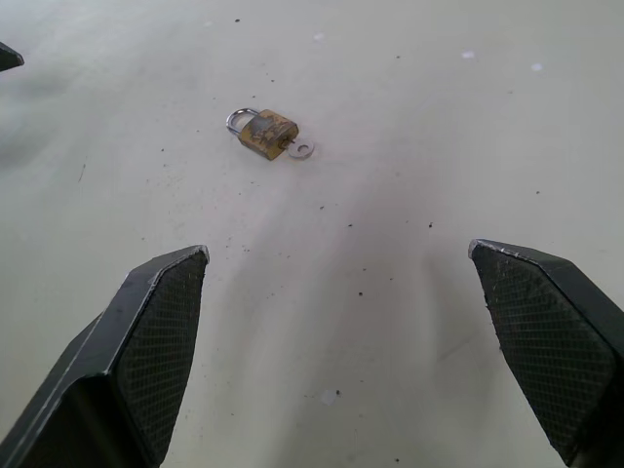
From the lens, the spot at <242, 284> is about 16 cm away.
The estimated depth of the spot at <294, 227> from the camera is 17 cm.
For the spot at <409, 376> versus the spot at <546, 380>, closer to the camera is the spot at <546, 380>.
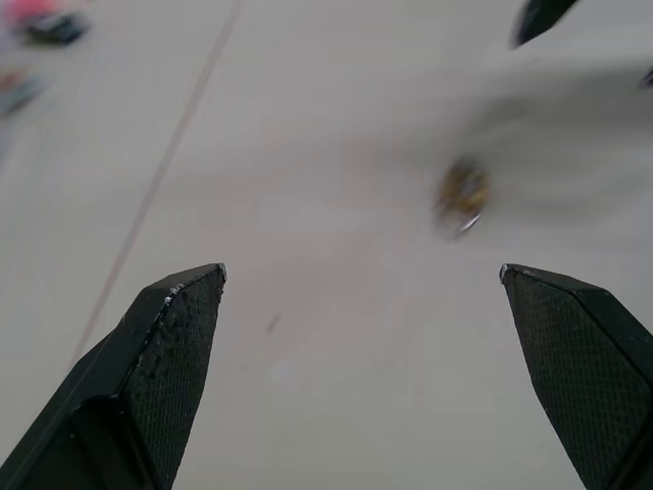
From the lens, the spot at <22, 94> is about 28 cm away.
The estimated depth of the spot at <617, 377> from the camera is 6 cm.
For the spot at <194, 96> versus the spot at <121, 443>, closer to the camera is the spot at <121, 443>.
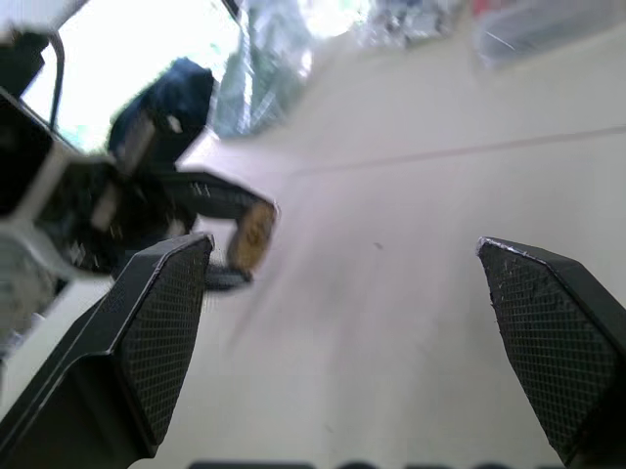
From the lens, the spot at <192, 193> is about 17 cm away.
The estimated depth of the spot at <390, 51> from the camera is 46 cm.
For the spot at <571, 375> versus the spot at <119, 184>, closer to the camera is the spot at <571, 375>.
